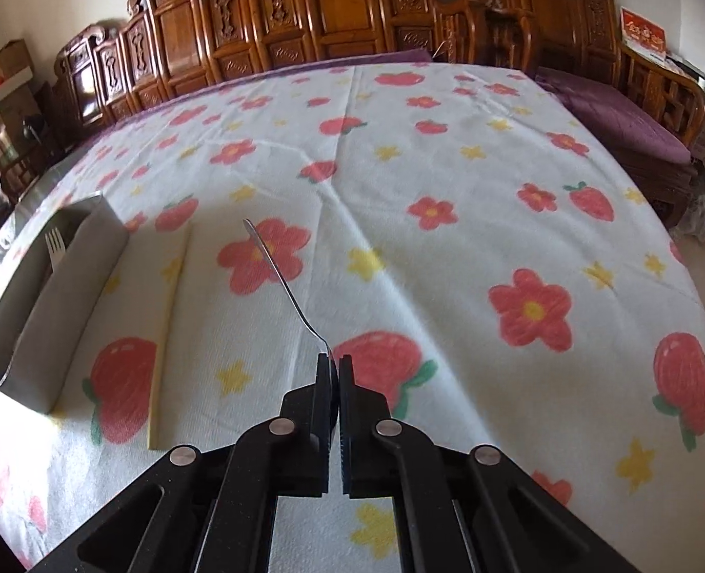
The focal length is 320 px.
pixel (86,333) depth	19.2 centimeters
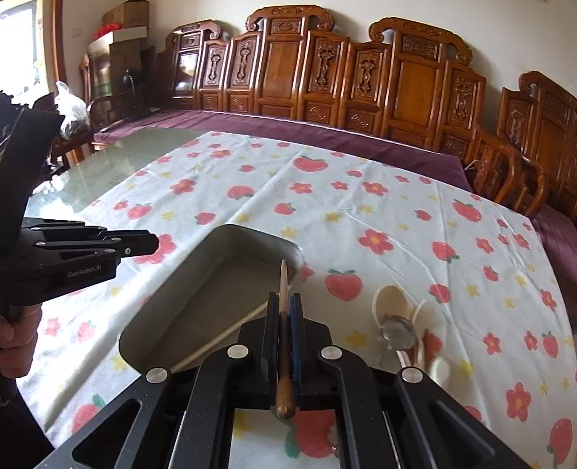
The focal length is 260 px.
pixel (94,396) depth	17.9 centimeters
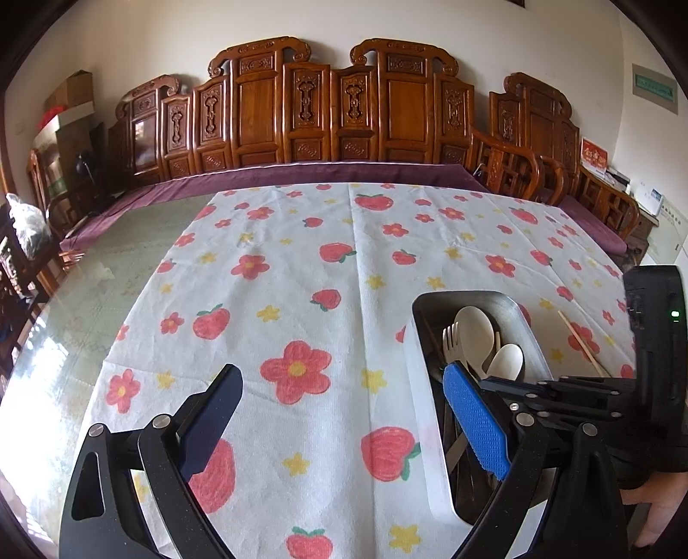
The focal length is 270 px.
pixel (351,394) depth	22.9 centimeters
